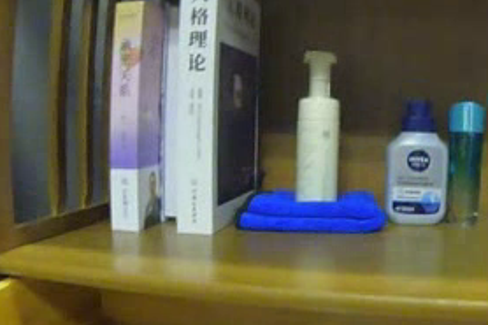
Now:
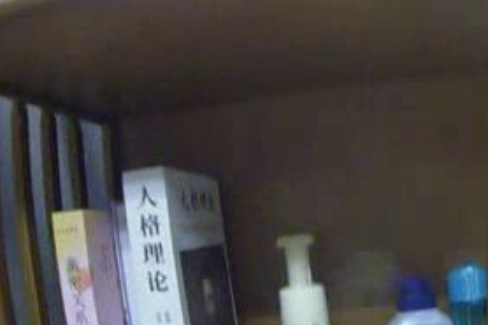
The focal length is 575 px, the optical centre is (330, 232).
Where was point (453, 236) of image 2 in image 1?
[462, 84]
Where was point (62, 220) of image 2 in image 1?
[124, 8]
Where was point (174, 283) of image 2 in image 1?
[211, 68]
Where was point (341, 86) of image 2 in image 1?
out of view
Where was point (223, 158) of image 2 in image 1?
out of view
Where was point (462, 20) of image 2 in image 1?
out of view
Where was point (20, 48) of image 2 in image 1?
out of view
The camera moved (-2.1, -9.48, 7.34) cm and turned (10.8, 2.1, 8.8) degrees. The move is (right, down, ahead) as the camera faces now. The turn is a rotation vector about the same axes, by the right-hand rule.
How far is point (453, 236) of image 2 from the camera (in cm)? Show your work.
Same point in image 1: (462, 84)
Lens distortion: too large to triangulate
Estimated depth ≈ 59.2 cm
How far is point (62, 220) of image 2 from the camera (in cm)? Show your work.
Same point in image 1: (124, 8)
Lens distortion: too large to triangulate
Estimated depth ≈ 41.3 cm
